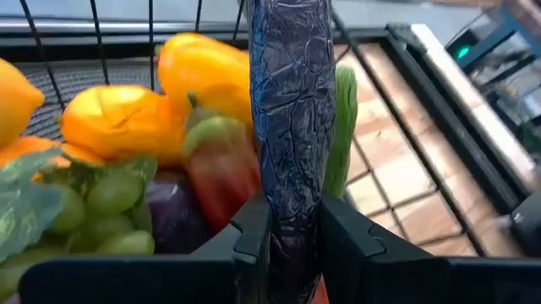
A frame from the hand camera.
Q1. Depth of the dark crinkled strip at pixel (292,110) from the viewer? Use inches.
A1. It's roughly 3 inches from the lens.

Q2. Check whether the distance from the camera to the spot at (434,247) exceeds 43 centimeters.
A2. Nope

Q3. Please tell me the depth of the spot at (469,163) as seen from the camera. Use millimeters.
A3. Roughly 383 millimeters.

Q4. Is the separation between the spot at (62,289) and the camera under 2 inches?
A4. Yep

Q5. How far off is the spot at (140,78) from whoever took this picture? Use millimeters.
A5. 249 millimeters from the camera.

